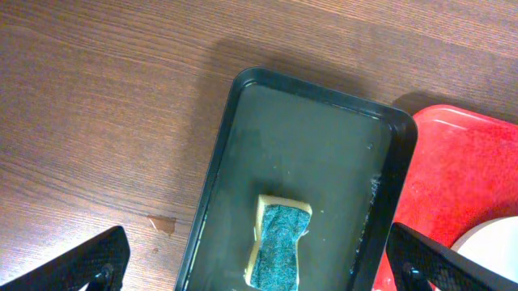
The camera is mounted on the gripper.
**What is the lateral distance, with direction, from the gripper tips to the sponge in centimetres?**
Right 2.4 centimeters.

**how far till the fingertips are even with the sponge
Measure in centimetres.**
13.5 centimeters.

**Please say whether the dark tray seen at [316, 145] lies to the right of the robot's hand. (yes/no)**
Yes.

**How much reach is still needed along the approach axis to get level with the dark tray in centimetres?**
19.1 centimeters.

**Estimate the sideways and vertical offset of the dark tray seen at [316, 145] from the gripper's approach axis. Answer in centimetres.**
Right 6.2 centimeters / down 5.5 centimeters.

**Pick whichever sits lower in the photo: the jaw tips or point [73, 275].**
Point [73, 275].

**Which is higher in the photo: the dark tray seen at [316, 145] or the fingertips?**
The dark tray seen at [316, 145].

